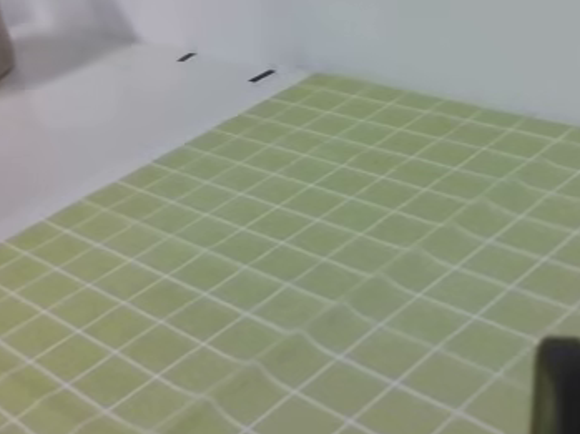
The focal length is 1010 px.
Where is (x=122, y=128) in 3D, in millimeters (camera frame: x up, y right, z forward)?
(90, -171, 1035)

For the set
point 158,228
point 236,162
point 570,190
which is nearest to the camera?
point 570,190

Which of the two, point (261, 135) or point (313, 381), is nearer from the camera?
point (313, 381)

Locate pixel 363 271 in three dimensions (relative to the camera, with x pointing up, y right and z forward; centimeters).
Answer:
(-3.9, 5.1, 70.8)

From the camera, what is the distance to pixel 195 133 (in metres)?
0.983

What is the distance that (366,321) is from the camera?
0.654 metres

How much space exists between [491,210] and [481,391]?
207 millimetres

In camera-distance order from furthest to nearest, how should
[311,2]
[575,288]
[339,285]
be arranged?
[311,2] → [339,285] → [575,288]

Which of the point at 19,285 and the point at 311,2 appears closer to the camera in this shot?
the point at 19,285

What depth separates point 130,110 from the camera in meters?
1.075

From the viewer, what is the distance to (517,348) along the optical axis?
1.975 feet

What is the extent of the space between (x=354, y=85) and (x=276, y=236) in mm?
290

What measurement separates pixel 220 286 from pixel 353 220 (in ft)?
0.395

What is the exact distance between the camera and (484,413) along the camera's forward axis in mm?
559

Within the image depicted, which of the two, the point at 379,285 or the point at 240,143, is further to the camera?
the point at 240,143

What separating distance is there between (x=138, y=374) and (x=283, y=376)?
0.318 feet

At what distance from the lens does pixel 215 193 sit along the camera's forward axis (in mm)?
858

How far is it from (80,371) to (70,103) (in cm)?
52.6

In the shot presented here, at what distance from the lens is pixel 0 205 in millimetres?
922

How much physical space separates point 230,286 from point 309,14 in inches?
15.81

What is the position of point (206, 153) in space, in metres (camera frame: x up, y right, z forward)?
(0.058, -0.077, 0.935)

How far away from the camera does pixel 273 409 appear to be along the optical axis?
1.951ft

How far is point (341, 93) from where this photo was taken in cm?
100.1
